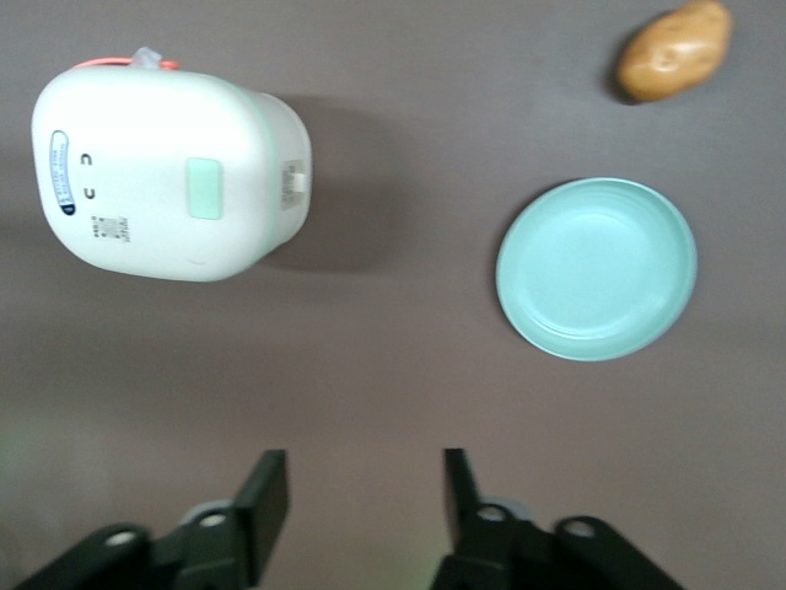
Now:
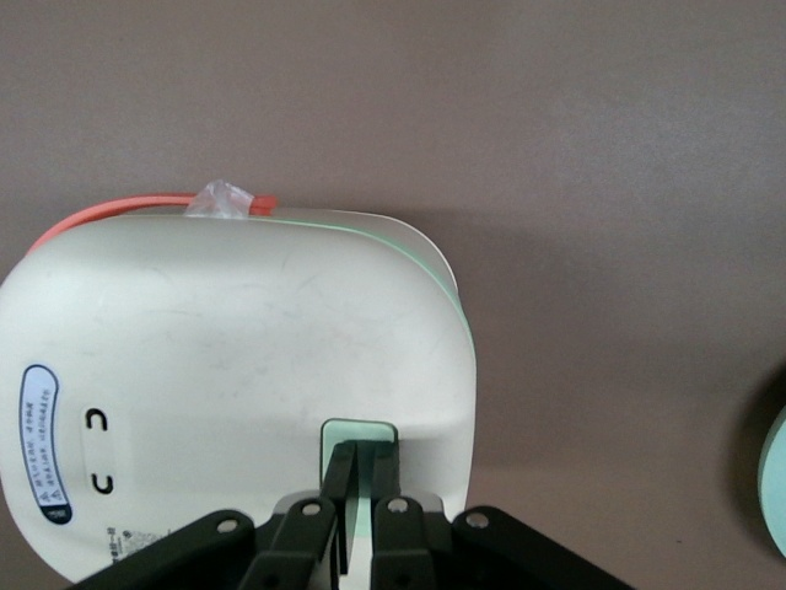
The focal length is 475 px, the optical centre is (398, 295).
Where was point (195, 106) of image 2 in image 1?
[152, 19]
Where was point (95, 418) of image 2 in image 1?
[85, 158]
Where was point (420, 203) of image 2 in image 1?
[294, 91]
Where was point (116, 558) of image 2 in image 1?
[97, 234]
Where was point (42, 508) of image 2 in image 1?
[61, 206]
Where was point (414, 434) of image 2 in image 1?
[230, 167]
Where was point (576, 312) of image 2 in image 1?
[392, 167]
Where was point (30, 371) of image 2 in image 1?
[54, 134]
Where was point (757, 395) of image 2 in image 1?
[504, 226]
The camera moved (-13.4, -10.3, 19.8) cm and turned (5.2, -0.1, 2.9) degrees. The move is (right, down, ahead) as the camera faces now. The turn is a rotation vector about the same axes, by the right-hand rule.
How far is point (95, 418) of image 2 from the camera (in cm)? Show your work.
In image 1: (85, 158)
Lens distortion: small
With the camera's turn undone = (85, 158) rotated by (-5.2, 0.1, -2.9) degrees = (87, 219)
Shift in y = 219 - 418 = -199 px
Pixels from centre = 219 - 295 = -76 px
Depth = (focal length * move down - pixels from centre * move ahead) / shift = (475 * (-10.3) - (-76) * 19.8) / (-199) = (-4892.5 - (-1504.8)) / (-199) = -3387.7 / (-199) = 17.0 cm
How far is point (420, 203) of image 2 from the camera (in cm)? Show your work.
In image 1: (294, 91)
Lens distortion: small
With the camera's turn undone = (294, 91) rotated by (-5.2, 0.1, -2.9) degrees = (290, 146)
Shift in x = 290 - 420 = -130 px
Pixels from centre = 290 - 398 = -108 px
Depth = (focal length * move right - pixels from centre * move ahead) / shift = (475 * (-13.4) - (-108) * 19.8) / (-130) = (-6365 - (-2138.4)) / (-130) = -4226.6 / (-130) = 32.5 cm
